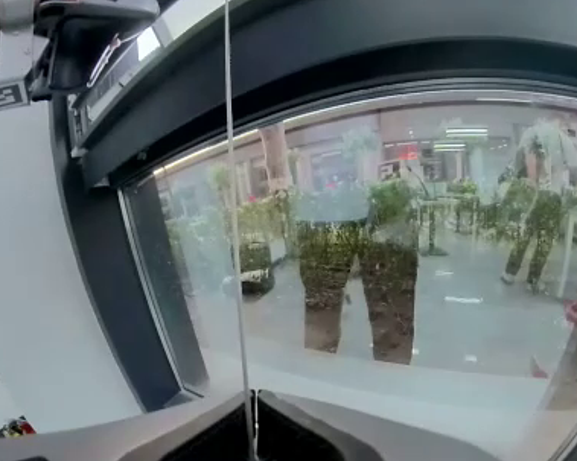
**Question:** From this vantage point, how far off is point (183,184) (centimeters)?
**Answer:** 42.6

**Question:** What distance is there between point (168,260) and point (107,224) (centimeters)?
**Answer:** 15.8

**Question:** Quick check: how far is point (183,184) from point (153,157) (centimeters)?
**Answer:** 9.5

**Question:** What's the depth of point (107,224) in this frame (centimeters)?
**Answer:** 40.9

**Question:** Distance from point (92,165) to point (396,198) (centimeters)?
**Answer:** 52.0

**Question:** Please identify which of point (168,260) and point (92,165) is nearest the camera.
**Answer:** point (92,165)

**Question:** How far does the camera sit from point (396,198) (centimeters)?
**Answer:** 33.2

